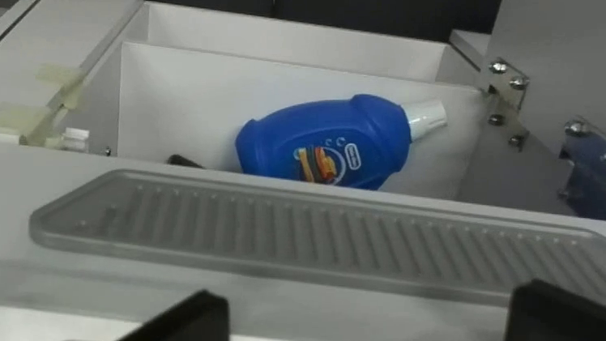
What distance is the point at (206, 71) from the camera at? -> approx. 38.9 cm
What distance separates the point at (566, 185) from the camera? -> approx. 27.3 cm
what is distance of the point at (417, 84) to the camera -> approx. 39.5 cm
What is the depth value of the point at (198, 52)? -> approx. 38.6 cm
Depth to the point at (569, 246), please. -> approx. 18.9 cm
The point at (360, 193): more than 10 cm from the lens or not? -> yes
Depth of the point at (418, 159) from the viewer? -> approx. 39.9 cm
